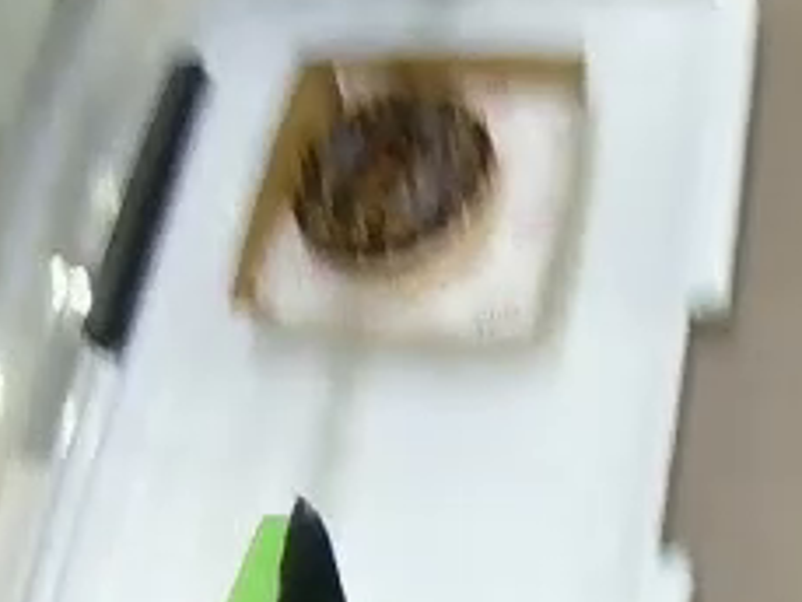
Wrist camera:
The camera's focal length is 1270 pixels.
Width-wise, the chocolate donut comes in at 9.0 cm.
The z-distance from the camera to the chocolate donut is 54.0 cm.
